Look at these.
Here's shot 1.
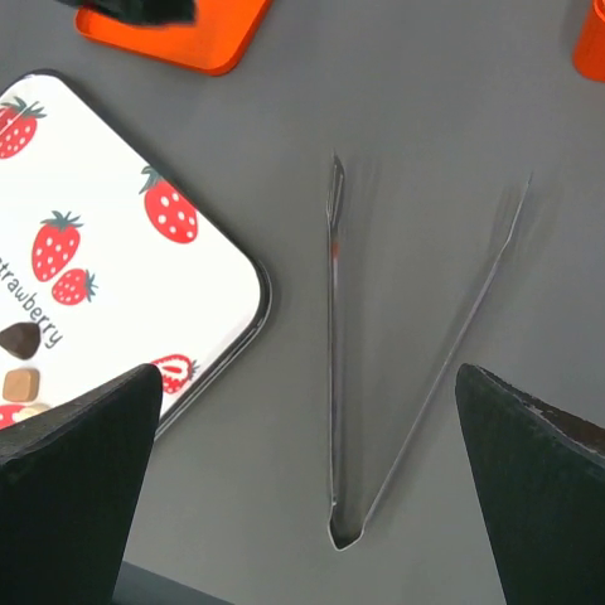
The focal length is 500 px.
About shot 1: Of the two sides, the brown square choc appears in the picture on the left.
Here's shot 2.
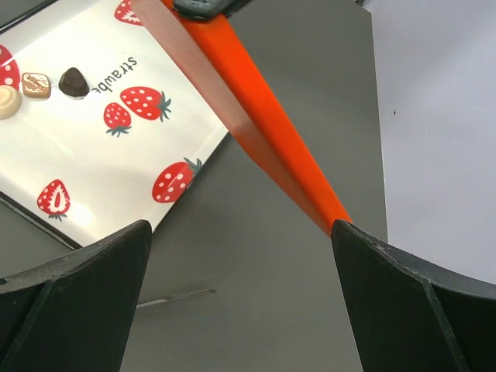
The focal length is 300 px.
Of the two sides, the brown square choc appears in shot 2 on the left.
